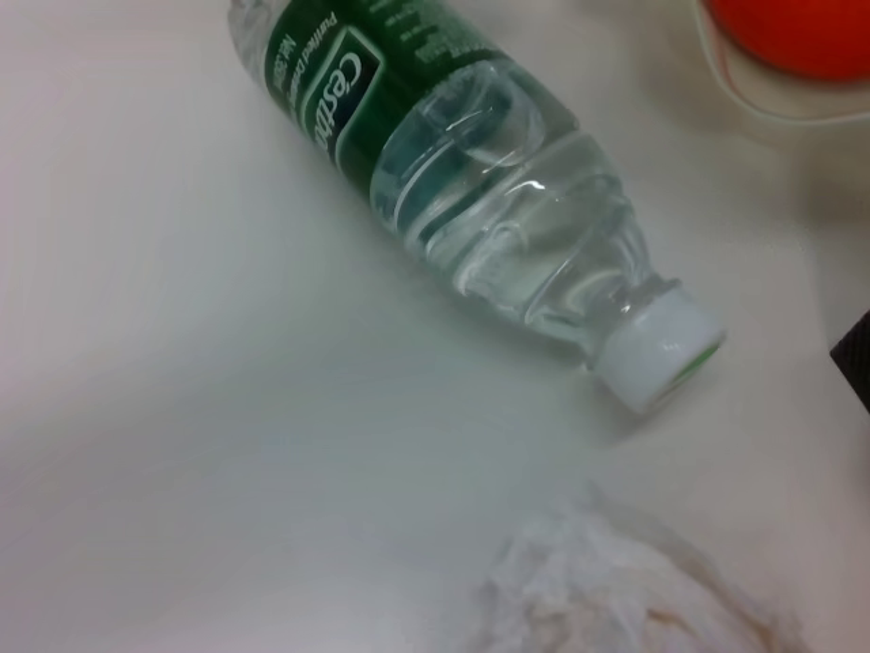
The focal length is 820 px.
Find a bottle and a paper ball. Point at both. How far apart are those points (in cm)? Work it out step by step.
Bottle: pixel (462, 178), depth ≈ 20.9 cm
Paper ball: pixel (612, 585), depth ≈ 21.6 cm
Offset in the image plane ≈ 11.2 cm
Depth offset = 21.6 - 20.9 = 0.7 cm
Straight-line distance = √(offset in the image plane² + depth offset²) = √(11.2² + 0.7²) = 11.2 cm
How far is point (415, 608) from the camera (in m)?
0.214
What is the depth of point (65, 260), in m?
0.261
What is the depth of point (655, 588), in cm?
21.6
